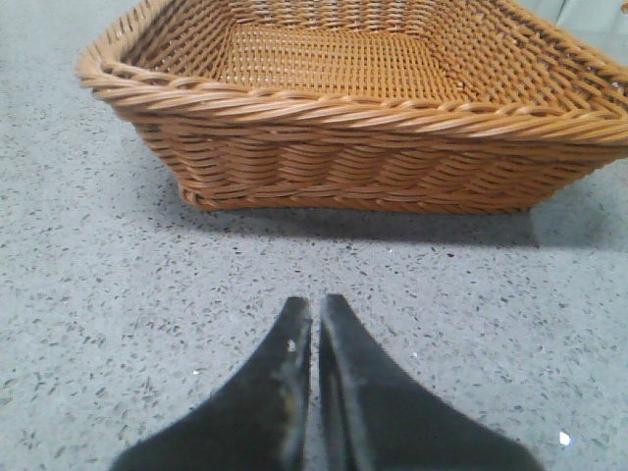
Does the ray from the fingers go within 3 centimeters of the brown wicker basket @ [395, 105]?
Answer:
no
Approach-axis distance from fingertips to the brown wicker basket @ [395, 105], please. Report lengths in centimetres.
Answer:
It's 8.5 centimeters.
